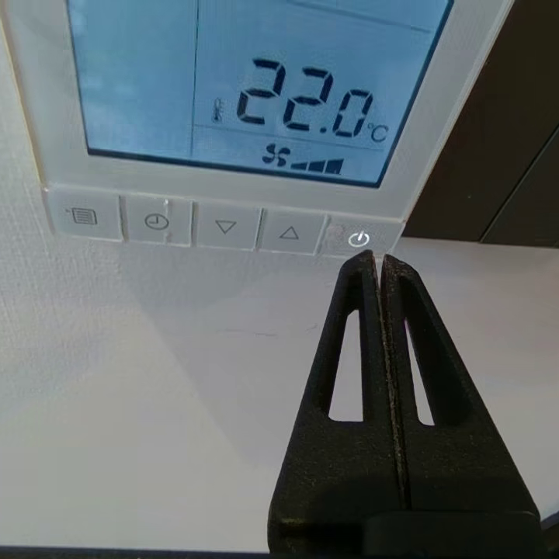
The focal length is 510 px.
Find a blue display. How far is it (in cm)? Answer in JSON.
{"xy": [251, 86], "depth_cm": 9.7}
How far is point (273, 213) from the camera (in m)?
0.123
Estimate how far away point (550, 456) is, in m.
0.366
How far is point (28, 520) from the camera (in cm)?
29.2
